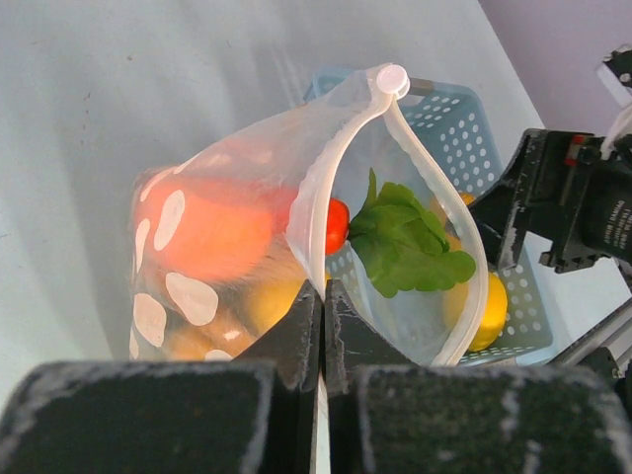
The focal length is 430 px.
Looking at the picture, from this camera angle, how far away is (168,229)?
216 mm

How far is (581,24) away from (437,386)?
2.633 feet

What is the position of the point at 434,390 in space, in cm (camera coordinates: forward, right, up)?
(3.3, 0.9, -1.2)

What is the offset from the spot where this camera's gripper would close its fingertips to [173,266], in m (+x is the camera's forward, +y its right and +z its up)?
(0.064, -0.074, 0.005)

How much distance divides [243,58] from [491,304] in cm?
36.2

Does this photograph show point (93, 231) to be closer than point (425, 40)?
Yes

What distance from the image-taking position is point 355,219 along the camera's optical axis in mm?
287

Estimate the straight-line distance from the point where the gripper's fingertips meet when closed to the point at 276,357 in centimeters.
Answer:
6.8

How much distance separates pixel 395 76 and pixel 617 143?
0.173 m

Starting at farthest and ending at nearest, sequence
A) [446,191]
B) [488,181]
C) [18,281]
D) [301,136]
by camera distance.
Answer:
1. [488,181]
2. [18,281]
3. [446,191]
4. [301,136]

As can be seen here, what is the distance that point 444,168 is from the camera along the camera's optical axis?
513 mm

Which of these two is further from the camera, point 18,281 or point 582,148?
point 18,281

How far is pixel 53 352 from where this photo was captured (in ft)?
1.000

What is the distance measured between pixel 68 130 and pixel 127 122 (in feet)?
0.155

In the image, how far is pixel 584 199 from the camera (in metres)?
0.276

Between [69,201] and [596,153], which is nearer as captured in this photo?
[596,153]

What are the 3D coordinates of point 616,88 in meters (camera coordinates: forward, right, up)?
(0.267, 0.196, 0.097)

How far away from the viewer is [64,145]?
1.157 feet

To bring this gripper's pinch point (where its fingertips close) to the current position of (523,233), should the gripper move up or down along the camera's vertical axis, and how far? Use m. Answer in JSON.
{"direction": "up", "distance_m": 0.022}

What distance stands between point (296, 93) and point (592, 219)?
32.1 cm

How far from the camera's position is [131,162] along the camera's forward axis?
371mm

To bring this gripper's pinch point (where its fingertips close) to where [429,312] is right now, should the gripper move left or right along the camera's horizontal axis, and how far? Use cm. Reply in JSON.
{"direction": "right", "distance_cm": 6.7}

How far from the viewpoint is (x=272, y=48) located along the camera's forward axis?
0.478 m

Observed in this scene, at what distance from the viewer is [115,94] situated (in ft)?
1.263

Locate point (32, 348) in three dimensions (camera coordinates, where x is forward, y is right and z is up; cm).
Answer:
(30.0, -19.8, -7.8)

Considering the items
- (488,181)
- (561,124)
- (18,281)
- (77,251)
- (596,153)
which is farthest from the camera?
(561,124)

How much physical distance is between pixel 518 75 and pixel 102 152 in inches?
27.23
